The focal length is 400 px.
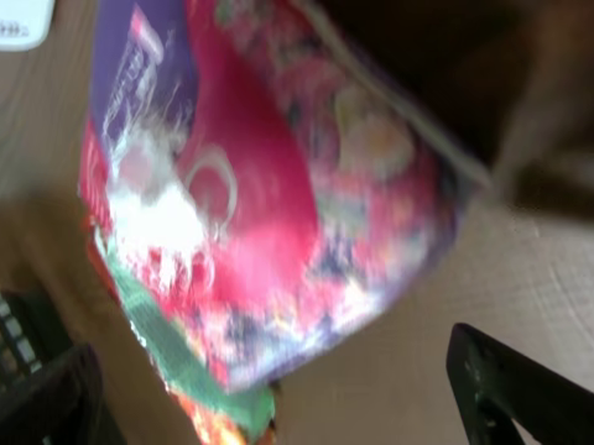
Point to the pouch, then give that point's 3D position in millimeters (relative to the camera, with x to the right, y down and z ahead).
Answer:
(266, 186), at (-7, -8, 87)

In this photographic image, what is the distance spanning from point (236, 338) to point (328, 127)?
0.239 ft

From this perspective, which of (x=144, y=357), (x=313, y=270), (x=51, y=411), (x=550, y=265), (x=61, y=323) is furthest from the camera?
(x=61, y=323)

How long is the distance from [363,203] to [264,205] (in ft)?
0.072

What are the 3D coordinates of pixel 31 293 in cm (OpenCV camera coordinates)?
(-36.5, 9.8, 52.0)

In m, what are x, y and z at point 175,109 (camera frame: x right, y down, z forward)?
(-0.029, -0.027, 0.092)

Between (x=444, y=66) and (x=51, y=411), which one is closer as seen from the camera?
(x=51, y=411)

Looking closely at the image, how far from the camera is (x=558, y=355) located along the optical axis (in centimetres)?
12.2

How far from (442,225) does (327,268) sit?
2.6 cm

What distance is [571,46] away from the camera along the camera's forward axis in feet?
0.308

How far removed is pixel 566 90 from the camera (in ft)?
0.320

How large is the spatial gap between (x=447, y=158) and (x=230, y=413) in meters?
0.152

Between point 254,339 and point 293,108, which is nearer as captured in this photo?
point 293,108

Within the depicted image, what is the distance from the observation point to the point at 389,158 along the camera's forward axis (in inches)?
3.05

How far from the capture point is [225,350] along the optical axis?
0.129 m

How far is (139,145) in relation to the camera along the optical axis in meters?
0.103

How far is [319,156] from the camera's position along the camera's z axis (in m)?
0.082

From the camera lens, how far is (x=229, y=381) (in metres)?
0.140
